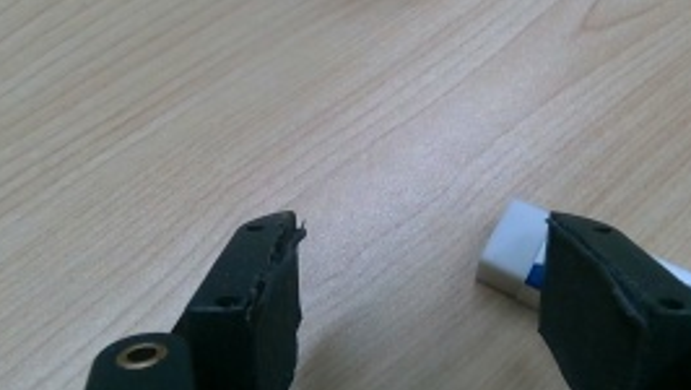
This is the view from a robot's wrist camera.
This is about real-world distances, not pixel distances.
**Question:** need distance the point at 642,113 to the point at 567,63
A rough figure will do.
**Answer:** Around 24 mm.

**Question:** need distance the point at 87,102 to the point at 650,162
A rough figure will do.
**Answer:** Around 146 mm.

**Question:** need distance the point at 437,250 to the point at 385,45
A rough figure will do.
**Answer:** Around 65 mm.

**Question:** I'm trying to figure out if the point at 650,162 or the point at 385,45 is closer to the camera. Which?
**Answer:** The point at 650,162 is closer to the camera.

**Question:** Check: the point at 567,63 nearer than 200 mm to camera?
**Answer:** Yes.

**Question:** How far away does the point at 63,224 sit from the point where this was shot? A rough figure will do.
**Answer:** The camera is 136 mm from the point at 63,224.

